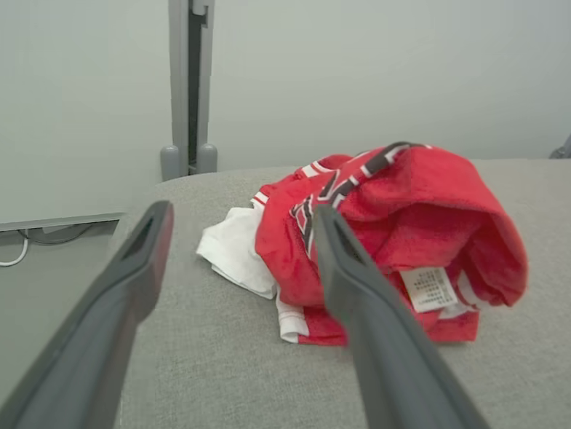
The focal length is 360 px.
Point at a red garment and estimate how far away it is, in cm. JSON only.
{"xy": [411, 197], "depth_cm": 17.2}
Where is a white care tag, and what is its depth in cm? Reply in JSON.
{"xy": [427, 282], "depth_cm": 20.9}
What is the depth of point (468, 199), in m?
0.17
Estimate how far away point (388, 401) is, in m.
0.06
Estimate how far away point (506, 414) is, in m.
0.21
